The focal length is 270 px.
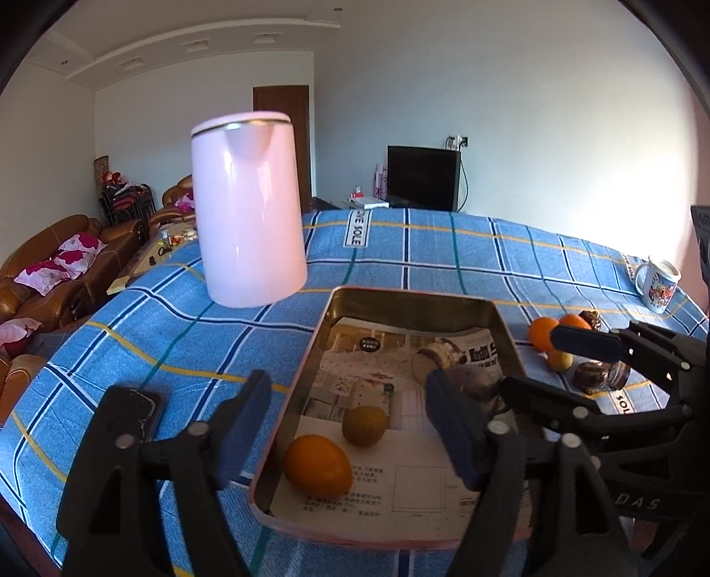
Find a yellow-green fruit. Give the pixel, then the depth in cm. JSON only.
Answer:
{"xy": [364, 425], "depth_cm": 15.3}

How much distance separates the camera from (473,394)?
142 millimetres

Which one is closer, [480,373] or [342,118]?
[480,373]

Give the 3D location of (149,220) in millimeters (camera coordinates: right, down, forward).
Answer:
(-2409, -1012, 2556)

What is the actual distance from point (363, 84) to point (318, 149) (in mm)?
1685

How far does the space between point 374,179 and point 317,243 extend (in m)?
2.466

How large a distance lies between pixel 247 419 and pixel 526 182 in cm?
163.4

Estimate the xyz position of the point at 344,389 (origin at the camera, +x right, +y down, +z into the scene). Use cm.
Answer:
(-0.2, 6.6, 20.1)

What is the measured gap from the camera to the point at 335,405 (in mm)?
187

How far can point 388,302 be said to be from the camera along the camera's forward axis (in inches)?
9.77

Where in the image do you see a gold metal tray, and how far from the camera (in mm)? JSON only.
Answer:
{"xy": [413, 297], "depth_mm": 239}

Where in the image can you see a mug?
(657,283)

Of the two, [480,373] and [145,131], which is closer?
[480,373]

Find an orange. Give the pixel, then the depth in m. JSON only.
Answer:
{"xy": [317, 466], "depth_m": 0.121}

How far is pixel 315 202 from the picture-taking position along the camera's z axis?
426.5 cm

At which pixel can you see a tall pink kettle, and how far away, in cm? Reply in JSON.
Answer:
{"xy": [249, 212], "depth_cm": 25.6}

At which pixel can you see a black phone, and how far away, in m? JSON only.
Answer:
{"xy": [129, 417], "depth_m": 0.148}

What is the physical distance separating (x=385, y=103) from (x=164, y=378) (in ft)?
8.789

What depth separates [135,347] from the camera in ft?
0.693

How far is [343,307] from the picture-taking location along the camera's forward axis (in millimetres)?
258

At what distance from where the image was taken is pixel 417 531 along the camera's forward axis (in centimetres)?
10.6

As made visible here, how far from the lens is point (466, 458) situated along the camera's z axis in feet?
0.222

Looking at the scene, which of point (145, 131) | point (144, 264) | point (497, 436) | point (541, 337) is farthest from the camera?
point (145, 131)
